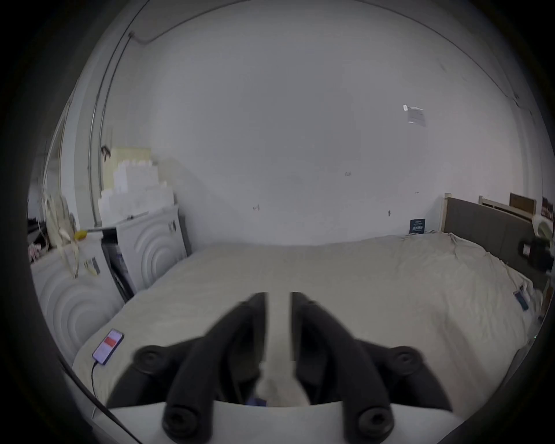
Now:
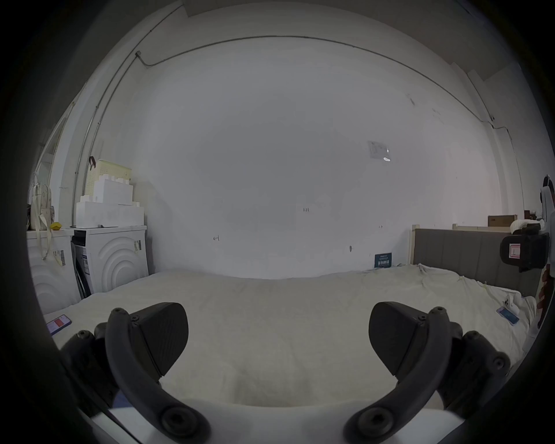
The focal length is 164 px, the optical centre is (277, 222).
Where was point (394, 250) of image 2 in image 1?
[428, 216]
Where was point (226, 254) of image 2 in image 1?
[268, 223]
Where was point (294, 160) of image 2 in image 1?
[332, 123]
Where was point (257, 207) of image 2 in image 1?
[297, 173]
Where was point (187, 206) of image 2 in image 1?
[220, 178]
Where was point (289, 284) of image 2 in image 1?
[335, 251]
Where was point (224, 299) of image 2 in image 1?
[279, 271]
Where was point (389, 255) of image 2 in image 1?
[423, 221]
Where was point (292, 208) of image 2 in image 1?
[334, 173]
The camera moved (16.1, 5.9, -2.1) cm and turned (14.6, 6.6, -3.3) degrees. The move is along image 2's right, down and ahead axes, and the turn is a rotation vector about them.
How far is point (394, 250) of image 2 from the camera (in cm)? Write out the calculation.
In image 1: (428, 216)
Lens distortion: too large to triangulate
Depth ≈ 113.4 cm
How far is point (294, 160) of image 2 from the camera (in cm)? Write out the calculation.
In image 1: (332, 123)
Lens distortion: too large to triangulate
Depth ≈ 113.6 cm
